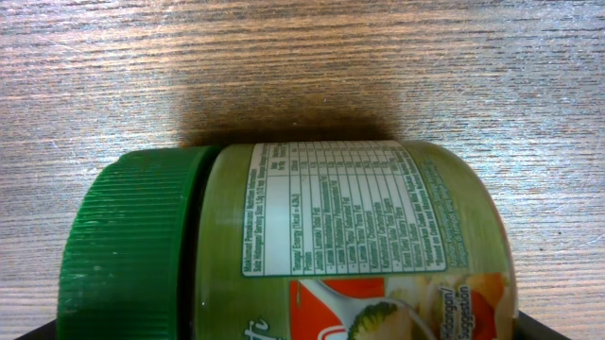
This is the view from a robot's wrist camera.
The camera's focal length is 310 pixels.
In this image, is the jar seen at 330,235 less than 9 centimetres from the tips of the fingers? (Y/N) Y
